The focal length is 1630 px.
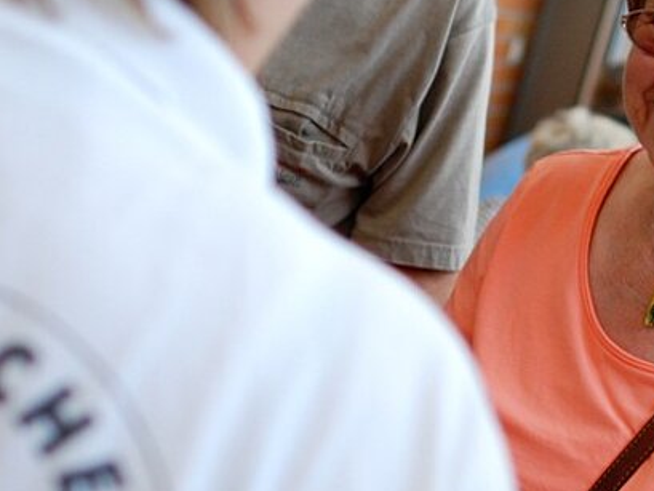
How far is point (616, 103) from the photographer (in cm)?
518

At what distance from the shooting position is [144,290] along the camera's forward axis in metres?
0.78

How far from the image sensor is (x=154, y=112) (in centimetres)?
79

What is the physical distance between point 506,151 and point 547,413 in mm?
2866

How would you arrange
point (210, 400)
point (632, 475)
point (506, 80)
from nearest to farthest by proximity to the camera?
point (210, 400), point (632, 475), point (506, 80)

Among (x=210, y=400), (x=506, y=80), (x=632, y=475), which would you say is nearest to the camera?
(x=210, y=400)

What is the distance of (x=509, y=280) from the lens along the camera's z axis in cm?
227

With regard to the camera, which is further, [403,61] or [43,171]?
[403,61]

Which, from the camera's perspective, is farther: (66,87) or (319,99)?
(319,99)

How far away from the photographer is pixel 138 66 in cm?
79

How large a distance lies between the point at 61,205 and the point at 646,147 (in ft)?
4.85

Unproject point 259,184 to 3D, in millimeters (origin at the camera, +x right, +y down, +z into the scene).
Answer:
(-33, -30, 810)

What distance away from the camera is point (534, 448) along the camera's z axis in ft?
6.89

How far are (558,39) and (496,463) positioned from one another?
464 cm

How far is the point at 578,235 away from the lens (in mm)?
2279

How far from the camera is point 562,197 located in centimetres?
232

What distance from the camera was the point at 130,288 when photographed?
2.54 feet

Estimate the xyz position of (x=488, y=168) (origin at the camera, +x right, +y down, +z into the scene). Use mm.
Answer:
(480, -228, 4836)

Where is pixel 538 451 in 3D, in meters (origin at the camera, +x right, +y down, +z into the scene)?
(0.27, 0.27, 2.10)

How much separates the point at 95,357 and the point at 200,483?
78 mm

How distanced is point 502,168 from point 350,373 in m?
3.98

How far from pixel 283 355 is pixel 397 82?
4.40ft

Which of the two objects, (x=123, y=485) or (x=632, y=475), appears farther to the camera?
(x=632, y=475)
